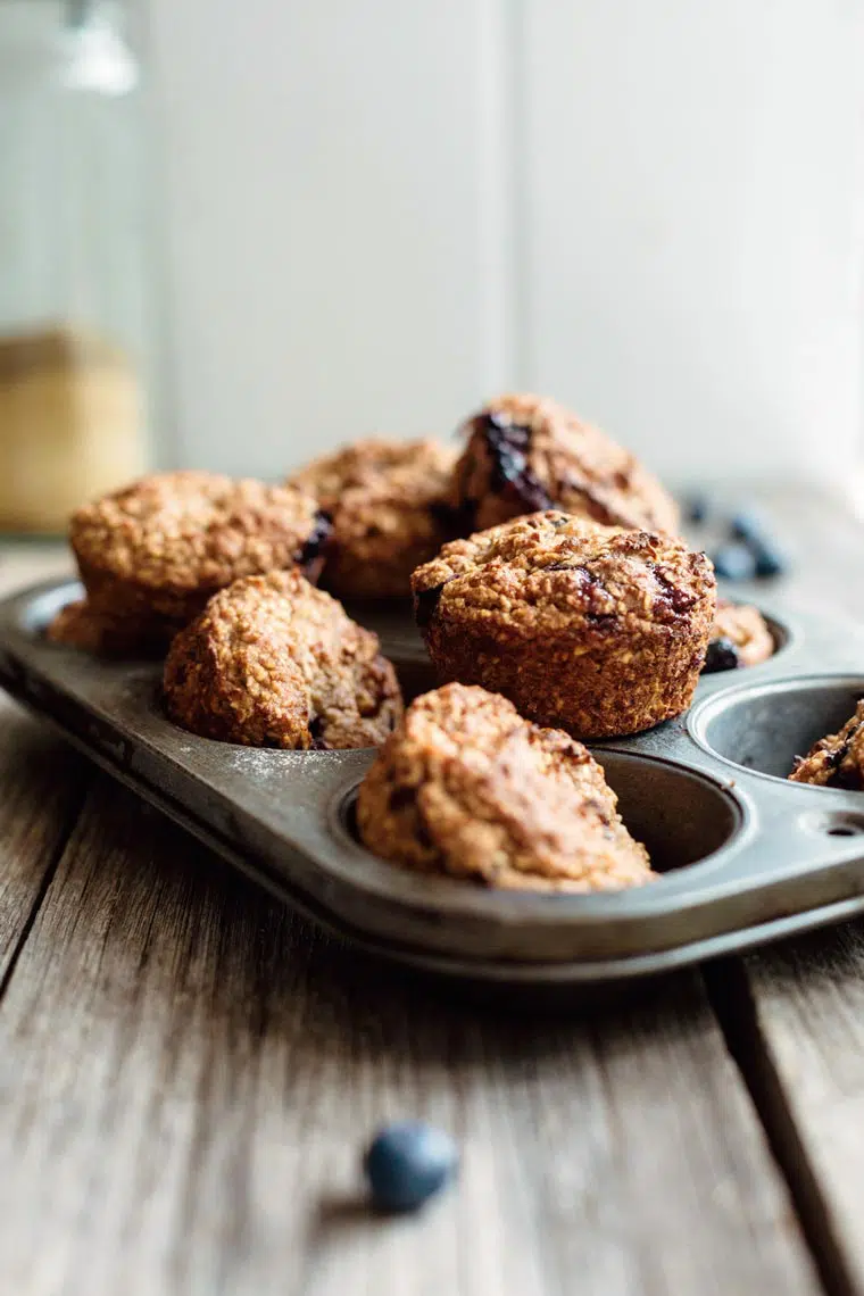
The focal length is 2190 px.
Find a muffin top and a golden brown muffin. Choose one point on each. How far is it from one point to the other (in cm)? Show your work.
Muffin top: at (565, 579), depth ≈ 44.2 cm
Golden brown muffin: at (570, 621), depth ≈ 43.7 cm
Gap across the image ≈ 0.9 cm
Depth gap = 44.2 − 43.7 = 0.5 cm
Total distance = √(gap across the image² + depth gap²) = √(0.9² + 0.5²) = 1.0 cm
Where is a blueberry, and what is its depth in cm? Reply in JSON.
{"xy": [408, 1164], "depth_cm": 34.8}
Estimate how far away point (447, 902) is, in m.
0.37
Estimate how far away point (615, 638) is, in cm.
43.8
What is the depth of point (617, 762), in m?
0.44
